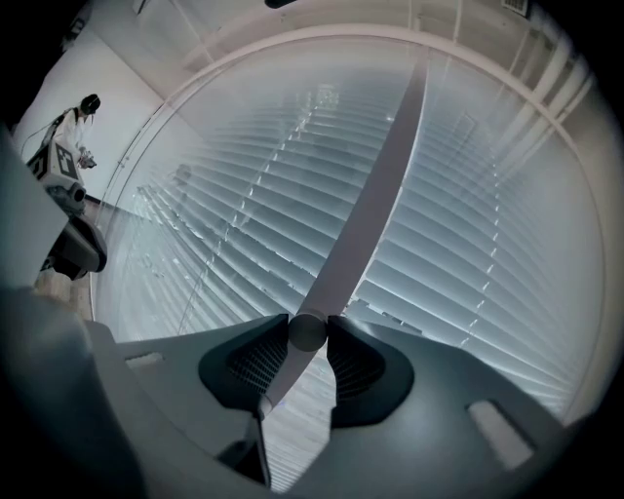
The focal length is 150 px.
(1) Out of the pale blind wand seen at x=306, y=335 and the point at x=262, y=302, which is closer in?
Solution: The pale blind wand seen at x=306, y=335, I think.
(2) Which of the point at x=365, y=282 and the point at x=348, y=199 is the camera farther from?
Solution: The point at x=348, y=199 is more distant.
(3) Need depth of the point at x=364, y=170 from the camera.
Solution: I'd say 16.9 cm.
(4) What's the distance from my viewpoint to the point at x=248, y=281?
Solution: It's 17.4 cm away.
(5) How far away does the point at x=437, y=167 sit from the point where this was shot?
Solution: Maybe 14.7 cm.
(6) Estimate, in the real 3D scene, the distance from the point at x=364, y=170 to the pale blind wand seen at x=306, y=335.
Solution: Straight line: 19.0 cm.
(7) Estimate the distance from the camera to the point at x=444, y=299.
Solution: Roughly 11.9 cm.
